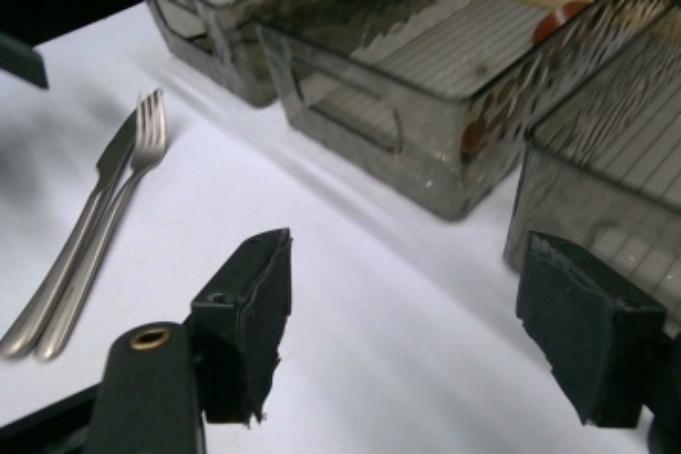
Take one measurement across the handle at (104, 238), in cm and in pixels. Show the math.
Physical size ≈ 12.7 cm
Edge pixels: (43, 360), (137, 173)
Size in the image = √((137 - 43)² + (360 - 173)²) = 209 px
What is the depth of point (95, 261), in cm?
23.2
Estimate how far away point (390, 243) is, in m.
0.215
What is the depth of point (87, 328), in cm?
20.9
